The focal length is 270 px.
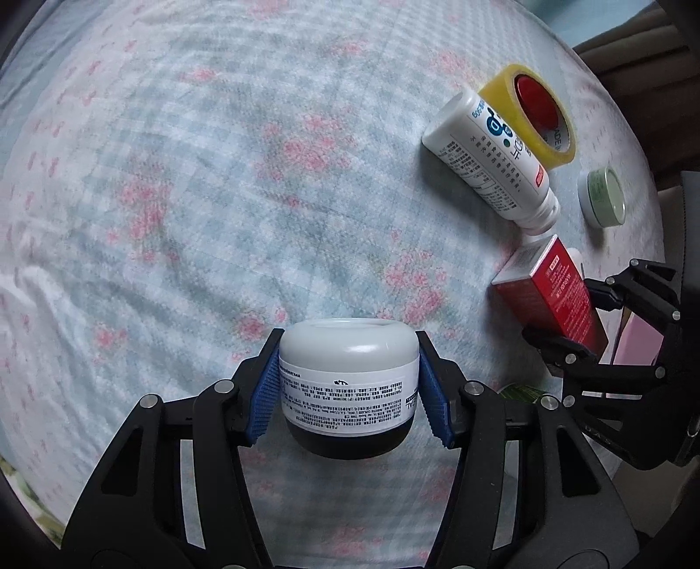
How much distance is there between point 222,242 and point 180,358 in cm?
6.7

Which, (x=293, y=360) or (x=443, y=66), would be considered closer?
(x=293, y=360)

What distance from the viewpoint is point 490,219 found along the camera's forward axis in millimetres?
163

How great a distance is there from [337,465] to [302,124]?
20.6 cm

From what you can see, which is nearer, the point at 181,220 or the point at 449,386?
the point at 449,386

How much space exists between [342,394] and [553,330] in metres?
0.157

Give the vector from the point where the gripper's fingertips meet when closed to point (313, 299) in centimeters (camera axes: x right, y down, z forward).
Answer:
(-1.7, -2.1, 0.4)

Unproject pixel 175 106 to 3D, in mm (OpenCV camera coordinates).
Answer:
(-108, -104, 118)

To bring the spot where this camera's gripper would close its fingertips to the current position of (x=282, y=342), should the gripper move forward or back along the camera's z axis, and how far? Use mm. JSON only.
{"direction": "back", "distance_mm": 29}

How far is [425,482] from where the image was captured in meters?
0.147

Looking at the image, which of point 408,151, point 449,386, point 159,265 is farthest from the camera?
point 408,151

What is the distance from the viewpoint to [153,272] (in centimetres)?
11.8

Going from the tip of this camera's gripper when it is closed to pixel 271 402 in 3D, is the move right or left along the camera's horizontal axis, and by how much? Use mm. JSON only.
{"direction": "left", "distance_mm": 29}

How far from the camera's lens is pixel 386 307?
143mm

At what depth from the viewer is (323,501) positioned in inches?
5.18

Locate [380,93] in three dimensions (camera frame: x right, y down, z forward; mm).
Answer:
(21, -116, 146)

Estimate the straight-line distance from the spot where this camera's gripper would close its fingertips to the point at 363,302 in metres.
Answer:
0.023

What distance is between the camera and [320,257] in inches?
5.36

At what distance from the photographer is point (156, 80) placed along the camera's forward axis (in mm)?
112

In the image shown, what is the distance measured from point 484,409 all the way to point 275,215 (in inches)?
4.90

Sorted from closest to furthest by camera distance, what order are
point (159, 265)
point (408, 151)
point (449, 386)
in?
point (449, 386) < point (159, 265) < point (408, 151)

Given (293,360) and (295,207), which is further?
(295,207)

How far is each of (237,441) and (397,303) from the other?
106mm

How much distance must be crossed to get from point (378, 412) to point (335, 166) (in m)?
0.121

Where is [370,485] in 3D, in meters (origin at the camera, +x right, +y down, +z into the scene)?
(0.015, 0.143, 0.138)

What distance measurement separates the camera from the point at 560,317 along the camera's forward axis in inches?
5.32

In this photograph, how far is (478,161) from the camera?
0.449ft
